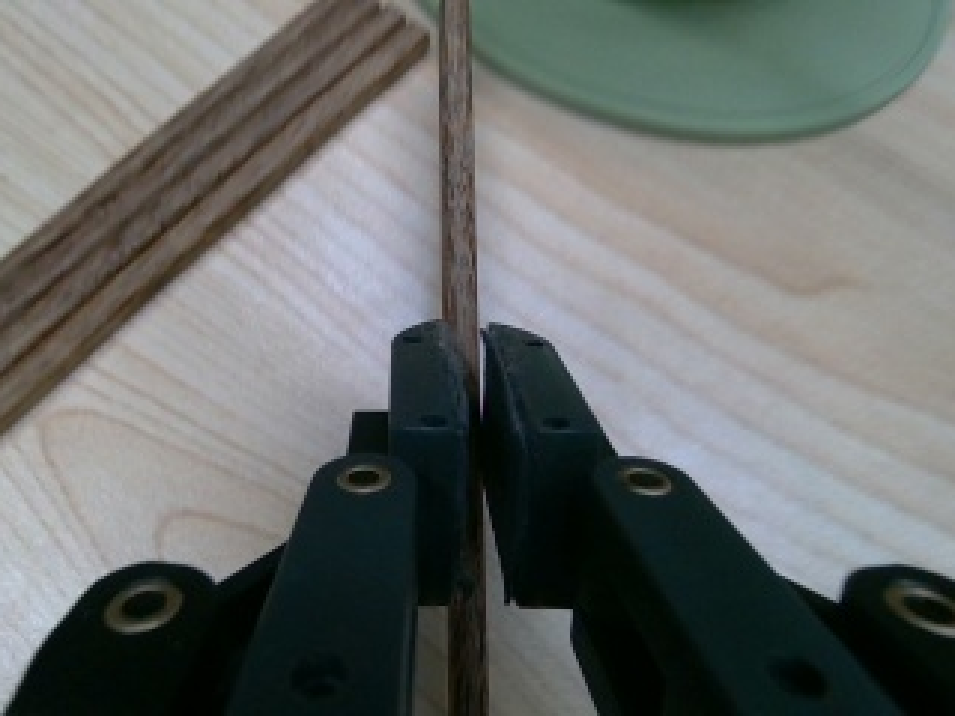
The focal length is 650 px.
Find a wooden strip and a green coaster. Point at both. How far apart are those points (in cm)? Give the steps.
Wooden strip: pixel (395, 43), depth ≈ 15.4 cm
Green coaster: pixel (693, 67), depth ≈ 15.9 cm
Difference in the image plane ≈ 7.4 cm
Depth difference = 15.9 − 15.4 = 0.5 cm
Distance = √(difference in the image plane² + depth difference²) = √(7.4² + 0.5²) = 7.4 cm
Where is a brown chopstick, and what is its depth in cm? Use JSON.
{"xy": [347, 49], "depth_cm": 15.2}
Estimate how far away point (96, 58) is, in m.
0.15
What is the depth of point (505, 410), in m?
0.09
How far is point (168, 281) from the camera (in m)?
0.13
